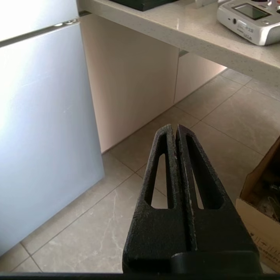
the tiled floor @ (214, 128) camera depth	154 centimeters.
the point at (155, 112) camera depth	145 centimeters.
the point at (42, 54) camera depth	72 centimeters.
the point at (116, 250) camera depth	103 centimeters.
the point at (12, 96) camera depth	72 centimeters.
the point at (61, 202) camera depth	110 centimeters.
